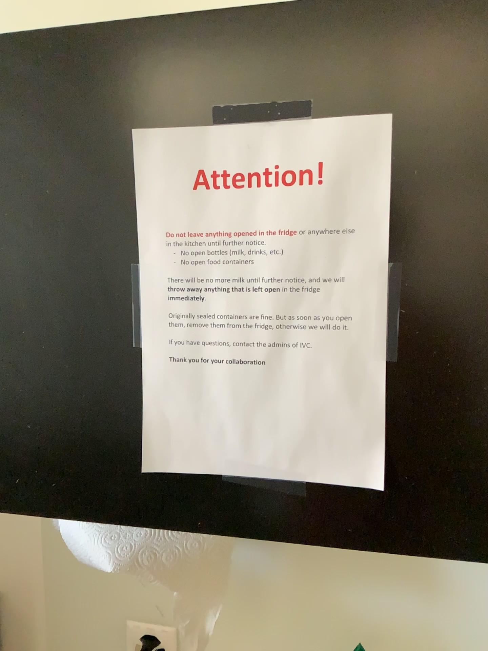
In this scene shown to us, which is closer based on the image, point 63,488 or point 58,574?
point 63,488

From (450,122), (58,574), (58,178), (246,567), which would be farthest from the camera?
(58,574)

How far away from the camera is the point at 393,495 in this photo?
448 millimetres

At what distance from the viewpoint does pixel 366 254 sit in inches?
17.0

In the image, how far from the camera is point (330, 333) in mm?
445

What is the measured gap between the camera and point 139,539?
694 mm

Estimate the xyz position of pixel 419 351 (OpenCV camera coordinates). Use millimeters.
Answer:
(140, 26, 430)

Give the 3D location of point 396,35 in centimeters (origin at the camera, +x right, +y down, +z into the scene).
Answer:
(12, -21, 41)

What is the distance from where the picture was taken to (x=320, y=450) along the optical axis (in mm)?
458

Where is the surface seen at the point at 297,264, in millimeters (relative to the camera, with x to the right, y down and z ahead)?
(45, -44, 445)

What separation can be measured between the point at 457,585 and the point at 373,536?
1.44 feet

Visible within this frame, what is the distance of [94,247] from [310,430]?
25 cm

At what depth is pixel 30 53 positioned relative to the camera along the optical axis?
477 millimetres

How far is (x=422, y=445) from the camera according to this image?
439mm

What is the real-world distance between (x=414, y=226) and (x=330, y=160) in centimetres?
8

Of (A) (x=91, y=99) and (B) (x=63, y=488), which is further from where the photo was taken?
(B) (x=63, y=488)

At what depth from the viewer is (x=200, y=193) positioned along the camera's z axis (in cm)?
45

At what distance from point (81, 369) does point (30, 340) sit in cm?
6

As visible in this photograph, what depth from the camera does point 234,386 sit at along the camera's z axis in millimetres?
469

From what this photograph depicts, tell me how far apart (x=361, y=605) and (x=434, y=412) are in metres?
0.53

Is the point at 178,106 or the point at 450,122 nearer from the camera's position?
the point at 450,122

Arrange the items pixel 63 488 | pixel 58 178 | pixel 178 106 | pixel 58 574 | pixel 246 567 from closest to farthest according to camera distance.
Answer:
pixel 178 106
pixel 58 178
pixel 63 488
pixel 246 567
pixel 58 574

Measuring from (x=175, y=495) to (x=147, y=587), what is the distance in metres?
0.46
